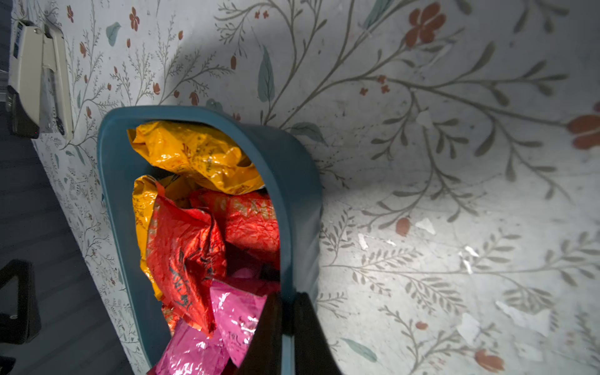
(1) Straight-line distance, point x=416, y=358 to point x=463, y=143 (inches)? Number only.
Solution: 5
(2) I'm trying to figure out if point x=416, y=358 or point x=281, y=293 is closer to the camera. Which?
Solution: point x=281, y=293
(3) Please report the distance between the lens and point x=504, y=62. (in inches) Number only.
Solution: 3
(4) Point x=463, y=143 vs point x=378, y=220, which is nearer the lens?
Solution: point x=463, y=143
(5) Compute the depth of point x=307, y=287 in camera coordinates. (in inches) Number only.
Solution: 5
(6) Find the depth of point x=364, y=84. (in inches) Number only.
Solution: 5
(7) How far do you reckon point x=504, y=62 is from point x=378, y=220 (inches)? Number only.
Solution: 3
